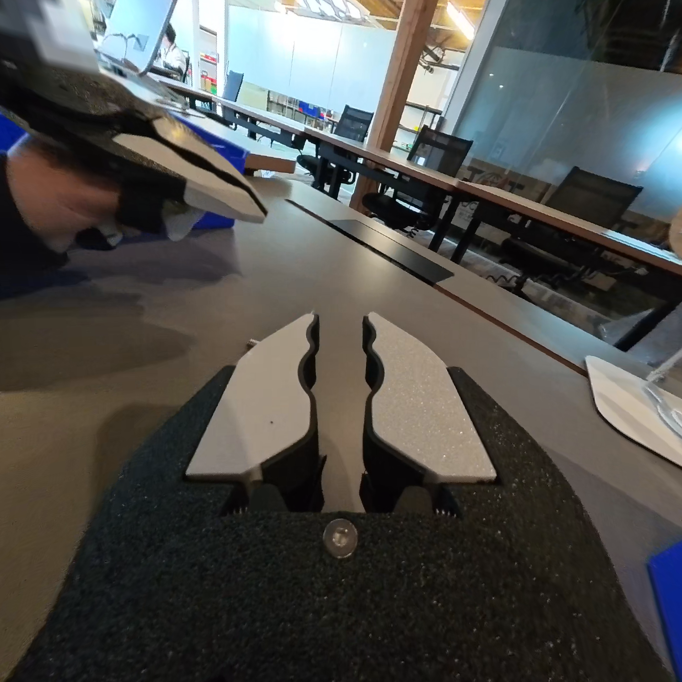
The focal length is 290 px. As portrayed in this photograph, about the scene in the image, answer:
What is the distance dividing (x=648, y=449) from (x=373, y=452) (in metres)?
0.370

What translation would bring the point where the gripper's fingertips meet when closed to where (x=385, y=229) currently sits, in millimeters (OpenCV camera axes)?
(101, -242, 504)

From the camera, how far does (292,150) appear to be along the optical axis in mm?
4265

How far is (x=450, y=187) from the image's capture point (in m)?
1.523

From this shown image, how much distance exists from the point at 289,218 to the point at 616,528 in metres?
0.563

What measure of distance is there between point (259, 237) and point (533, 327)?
436 millimetres

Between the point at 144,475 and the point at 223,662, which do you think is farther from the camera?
the point at 144,475

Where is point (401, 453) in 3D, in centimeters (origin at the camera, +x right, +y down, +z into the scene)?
(1.4, 2.6, 6.6)

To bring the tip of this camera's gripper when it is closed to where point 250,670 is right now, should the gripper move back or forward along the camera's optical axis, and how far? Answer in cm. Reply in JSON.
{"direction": "back", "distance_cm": 10.6}

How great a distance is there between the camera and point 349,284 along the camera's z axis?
383 mm

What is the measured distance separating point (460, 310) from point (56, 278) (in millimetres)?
450

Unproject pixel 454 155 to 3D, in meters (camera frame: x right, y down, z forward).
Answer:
(0.856, -1.393, 2.152)

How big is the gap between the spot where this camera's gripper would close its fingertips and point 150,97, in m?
1.345

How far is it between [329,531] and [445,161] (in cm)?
270.5

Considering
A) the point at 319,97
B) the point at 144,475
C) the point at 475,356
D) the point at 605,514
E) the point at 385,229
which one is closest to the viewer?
the point at 144,475

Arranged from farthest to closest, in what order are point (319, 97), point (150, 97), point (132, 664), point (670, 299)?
point (319, 97) > point (670, 299) > point (150, 97) > point (132, 664)

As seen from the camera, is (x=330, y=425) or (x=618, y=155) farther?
(x=618, y=155)

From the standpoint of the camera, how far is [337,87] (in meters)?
4.131

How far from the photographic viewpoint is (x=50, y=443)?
0.485ft

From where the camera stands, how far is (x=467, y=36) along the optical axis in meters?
3.339

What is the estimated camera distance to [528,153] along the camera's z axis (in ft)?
9.832

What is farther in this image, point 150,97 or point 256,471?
point 150,97

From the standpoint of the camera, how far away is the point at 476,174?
3.376m

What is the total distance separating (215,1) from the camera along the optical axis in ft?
15.024

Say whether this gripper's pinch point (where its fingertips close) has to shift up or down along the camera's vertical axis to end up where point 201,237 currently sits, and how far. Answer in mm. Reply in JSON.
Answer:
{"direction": "up", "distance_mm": 123}

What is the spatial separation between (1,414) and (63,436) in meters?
0.035

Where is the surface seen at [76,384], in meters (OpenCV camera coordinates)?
(-0.163, 0.027, 0.176)
